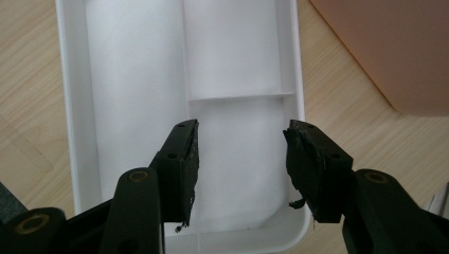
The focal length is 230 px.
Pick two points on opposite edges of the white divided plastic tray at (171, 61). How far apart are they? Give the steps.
Real size: about 15.8 cm
Opposite edges: (68, 132), (303, 117)
Apparent size = sqrt((303 - 68)^2 + (132 - 117)^2) = 235 px
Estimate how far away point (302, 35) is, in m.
0.185
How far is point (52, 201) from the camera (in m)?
0.176
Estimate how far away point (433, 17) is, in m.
0.117
